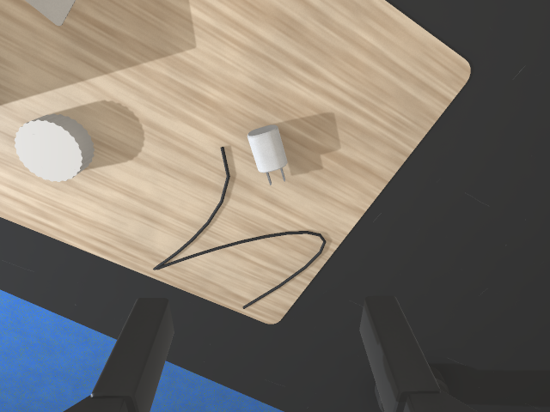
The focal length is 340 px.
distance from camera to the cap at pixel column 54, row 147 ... 274 millimetres
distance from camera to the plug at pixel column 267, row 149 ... 277 millimetres
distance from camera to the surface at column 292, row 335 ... 408 millimetres
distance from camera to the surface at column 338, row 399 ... 466 millimetres
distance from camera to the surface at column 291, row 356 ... 425 millimetres
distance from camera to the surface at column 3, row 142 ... 293 millimetres
